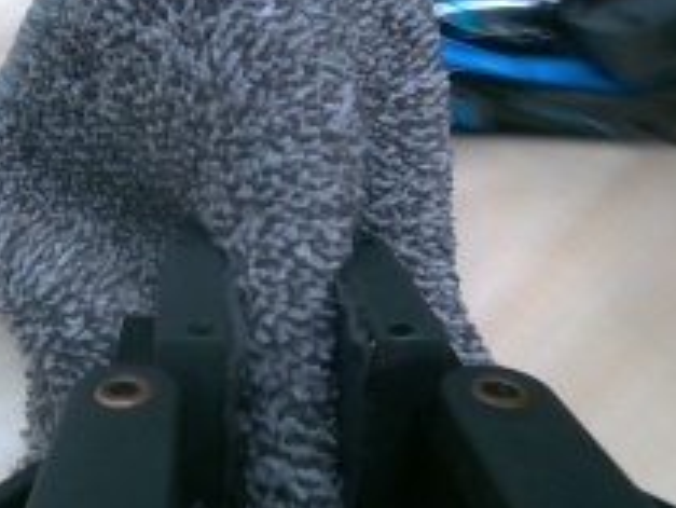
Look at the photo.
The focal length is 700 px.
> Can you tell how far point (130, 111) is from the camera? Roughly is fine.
approx. 9 cm
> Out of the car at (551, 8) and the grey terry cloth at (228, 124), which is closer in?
the grey terry cloth
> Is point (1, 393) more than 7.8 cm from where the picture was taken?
yep
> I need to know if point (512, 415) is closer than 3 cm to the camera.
nope
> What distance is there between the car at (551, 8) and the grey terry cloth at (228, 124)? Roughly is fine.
approx. 12 cm
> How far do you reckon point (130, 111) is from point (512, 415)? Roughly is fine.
approx. 6 cm
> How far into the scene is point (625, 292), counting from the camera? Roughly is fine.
approx. 19 cm
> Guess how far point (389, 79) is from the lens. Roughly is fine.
approx. 10 cm
